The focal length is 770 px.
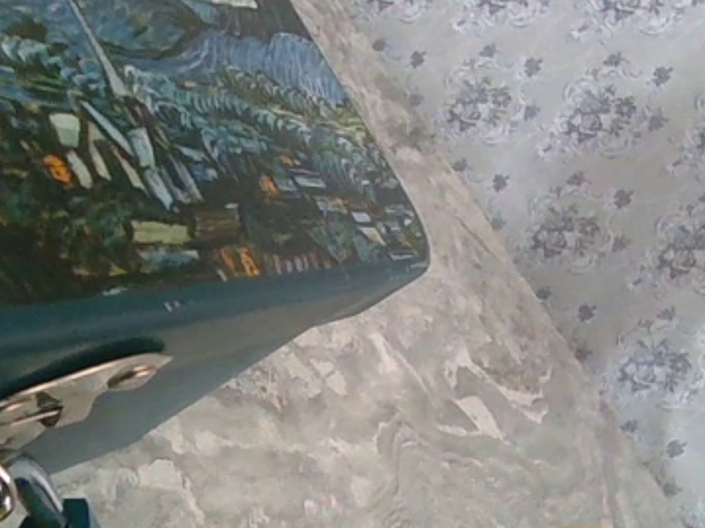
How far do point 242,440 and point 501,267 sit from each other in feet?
1.161

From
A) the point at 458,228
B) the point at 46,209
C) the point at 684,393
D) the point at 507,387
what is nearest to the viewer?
the point at 46,209

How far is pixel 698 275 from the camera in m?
0.550

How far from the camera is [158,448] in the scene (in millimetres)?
163

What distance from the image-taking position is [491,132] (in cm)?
58.8

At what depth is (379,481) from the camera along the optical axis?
237 mm

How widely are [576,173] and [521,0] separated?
130mm

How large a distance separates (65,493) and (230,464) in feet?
0.170

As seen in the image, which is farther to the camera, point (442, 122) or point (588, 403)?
point (442, 122)

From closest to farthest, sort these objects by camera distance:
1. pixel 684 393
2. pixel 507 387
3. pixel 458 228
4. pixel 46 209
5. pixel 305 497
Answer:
pixel 46 209 → pixel 305 497 → pixel 507 387 → pixel 458 228 → pixel 684 393

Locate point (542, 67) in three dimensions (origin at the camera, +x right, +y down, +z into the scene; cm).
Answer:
(13.4, -13.9, 57.2)

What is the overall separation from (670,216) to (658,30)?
0.125 meters

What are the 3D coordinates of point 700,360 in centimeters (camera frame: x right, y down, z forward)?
(23.4, 6.6, 55.4)

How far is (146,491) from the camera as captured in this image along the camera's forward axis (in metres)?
0.153

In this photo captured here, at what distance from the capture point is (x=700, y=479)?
0.562 meters

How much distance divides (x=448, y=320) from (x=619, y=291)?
0.788 feet

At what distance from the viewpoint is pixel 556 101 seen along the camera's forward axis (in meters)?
0.571

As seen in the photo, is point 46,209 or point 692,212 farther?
point 692,212

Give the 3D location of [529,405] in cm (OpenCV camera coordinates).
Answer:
(8.9, 7.2, 40.6)

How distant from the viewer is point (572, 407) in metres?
0.477

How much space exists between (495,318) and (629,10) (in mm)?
252

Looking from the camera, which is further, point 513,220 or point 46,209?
point 513,220

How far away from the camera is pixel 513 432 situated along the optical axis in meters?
0.365
